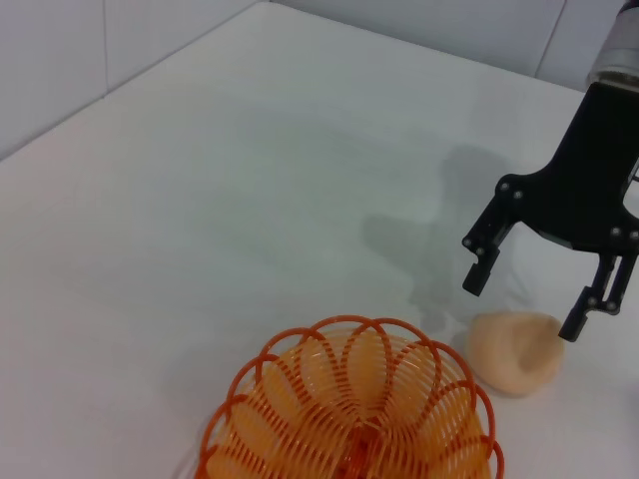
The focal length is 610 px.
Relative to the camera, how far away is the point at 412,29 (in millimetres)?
832

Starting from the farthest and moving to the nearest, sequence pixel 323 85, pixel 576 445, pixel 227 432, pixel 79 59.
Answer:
1. pixel 323 85
2. pixel 79 59
3. pixel 576 445
4. pixel 227 432

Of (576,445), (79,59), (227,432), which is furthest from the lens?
(79,59)

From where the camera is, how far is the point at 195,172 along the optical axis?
51.0 cm

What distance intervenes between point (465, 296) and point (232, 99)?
319 millimetres

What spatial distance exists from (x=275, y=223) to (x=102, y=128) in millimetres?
186

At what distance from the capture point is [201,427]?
1.088ft

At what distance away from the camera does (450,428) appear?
0.32 metres

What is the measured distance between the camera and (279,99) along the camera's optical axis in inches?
25.07

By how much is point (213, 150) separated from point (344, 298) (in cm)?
20.1

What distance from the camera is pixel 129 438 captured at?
320mm

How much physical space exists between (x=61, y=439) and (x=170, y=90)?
1.283ft

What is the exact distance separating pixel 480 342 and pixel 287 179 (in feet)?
0.74

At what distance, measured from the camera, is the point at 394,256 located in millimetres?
471

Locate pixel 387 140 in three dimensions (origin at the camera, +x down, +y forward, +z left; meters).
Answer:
(-0.102, 0.609, -0.075)

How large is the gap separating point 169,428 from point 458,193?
0.34m

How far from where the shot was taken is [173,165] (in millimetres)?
513

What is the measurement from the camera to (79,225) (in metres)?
0.44

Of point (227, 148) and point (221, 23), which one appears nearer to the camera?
point (227, 148)

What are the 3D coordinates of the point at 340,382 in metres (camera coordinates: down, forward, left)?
(0.079, 0.340, -0.016)

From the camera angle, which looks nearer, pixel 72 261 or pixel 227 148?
pixel 72 261

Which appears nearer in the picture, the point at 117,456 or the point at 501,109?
the point at 117,456

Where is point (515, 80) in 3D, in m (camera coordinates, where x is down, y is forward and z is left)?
(-0.207, 0.784, -0.259)
